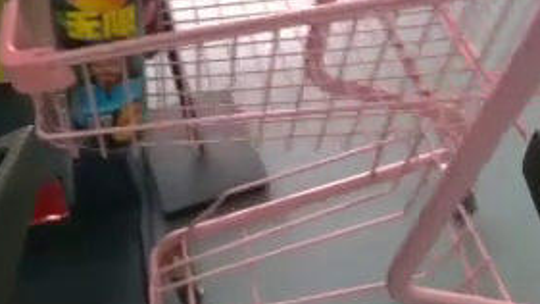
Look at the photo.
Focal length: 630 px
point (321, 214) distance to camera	1177 mm
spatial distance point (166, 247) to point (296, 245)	246 mm
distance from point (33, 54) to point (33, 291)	654 mm
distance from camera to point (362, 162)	1269 mm
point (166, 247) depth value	1025 mm
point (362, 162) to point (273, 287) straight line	322 mm
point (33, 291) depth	971 mm
